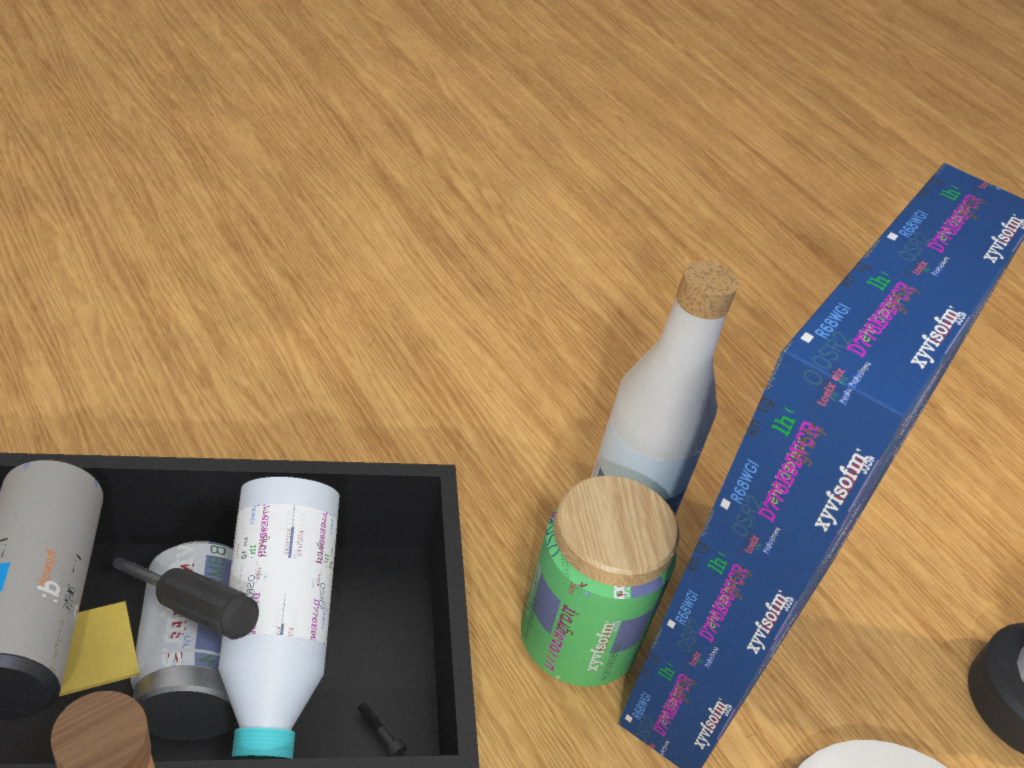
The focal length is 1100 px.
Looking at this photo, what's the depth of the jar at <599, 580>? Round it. 59 centimeters from the camera.
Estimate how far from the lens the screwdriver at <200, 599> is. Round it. Roughly 55 centimeters.
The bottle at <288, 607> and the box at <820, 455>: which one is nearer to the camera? Should be the box.
